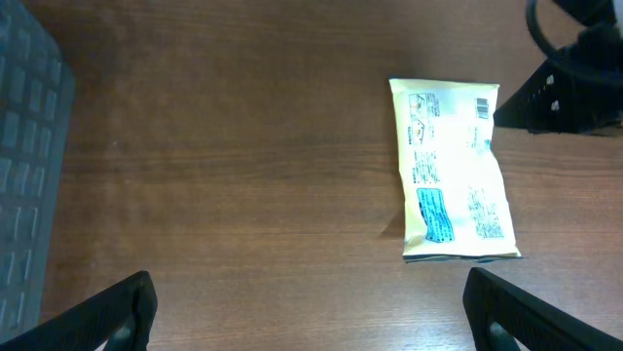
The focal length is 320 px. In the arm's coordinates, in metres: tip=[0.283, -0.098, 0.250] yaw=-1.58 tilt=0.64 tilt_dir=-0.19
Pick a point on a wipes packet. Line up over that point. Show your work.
Wipes packet: pixel (458, 213)
Spot straight below the gripper: (280, 246)
Offset right in the picture ≈ 0.209 m
Offset up in the picture ≈ 0.038 m
Picture right, in the arm's axes = (cos(yaw), sin(yaw)) = (cos(-1.58), sin(-1.58)) = (-0.009, -1.000)
Picture up, in the arm's axes = (-sin(yaw), cos(yaw)) = (1.000, -0.009)
Move = offset right · picture right + offset up · picture up = 0.209 · (-0.009, -1.000) + 0.038 · (1.000, -0.009) = (0.036, -0.209) m
Target = tip + move = (0.283, -0.098) + (0.036, -0.209) = (0.319, -0.307) m
Length of the move = √(0.036² + (-0.209)²) = 0.212 m
Lined up already (within 0.02 m)? 0.212 ≥ 0.02, so no
